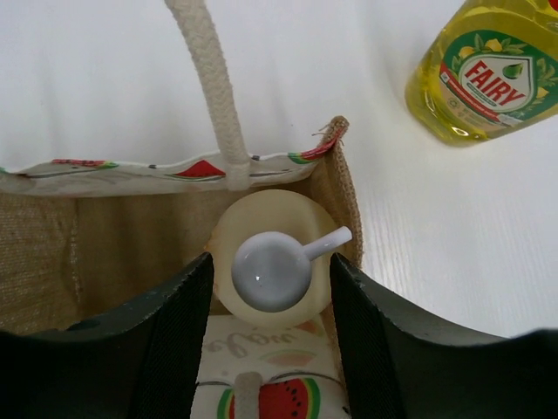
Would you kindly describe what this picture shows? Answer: Two black gripper fingers reach over an open woven bag with watermelon-patterned fabric that holds a pale pump-top container, while a yellow Fairy bottle stands beside it on a white surface.
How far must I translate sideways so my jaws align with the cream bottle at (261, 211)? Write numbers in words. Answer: left five millimetres
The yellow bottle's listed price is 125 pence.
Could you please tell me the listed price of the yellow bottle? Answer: 125 pence
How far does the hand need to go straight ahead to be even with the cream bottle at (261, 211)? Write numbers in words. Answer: thirty-seven millimetres
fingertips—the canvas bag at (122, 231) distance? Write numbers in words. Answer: one hundred ninety-eight millimetres
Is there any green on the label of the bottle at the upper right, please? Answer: Yes, there is
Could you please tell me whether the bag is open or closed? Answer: Open
